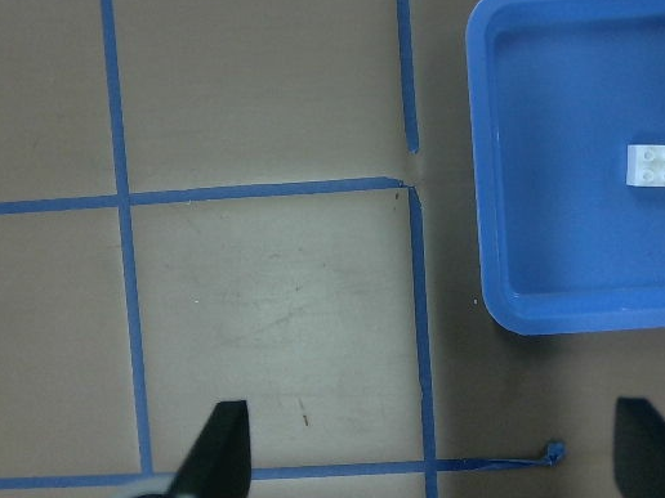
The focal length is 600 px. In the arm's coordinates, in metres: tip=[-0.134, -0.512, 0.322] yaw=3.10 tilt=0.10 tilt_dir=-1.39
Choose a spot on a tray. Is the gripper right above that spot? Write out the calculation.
Tray: pixel (592, 265)
Spot straight below the gripper: (416, 253)
Gap right in the image ≈ 0.144 m
Gap up in the image ≈ -0.011 m
Image right, in the arm's axes = (cos(yaw), sin(yaw)) = (cos(3.10), sin(3.10)) = (-0.999, 0.042)
Image up, in the arm's axes = (-sin(yaw), cos(yaw)) = (-0.042, -0.999)
Move = gap right * image right + gap up * image up = 0.144 * (-0.999, 0.042) + (-0.011) * (-0.042, -0.999) = (-0.143, 0.017) m
Goal = tip + move = (-0.134, -0.512) + (-0.143, 0.017) = (-0.277, -0.495) m
Distance to move = sqrt((-0.143)^2 + 0.017^2) = 0.144 m
Lined up (within 0.02 m)? 0.144 >= 0.02, so no
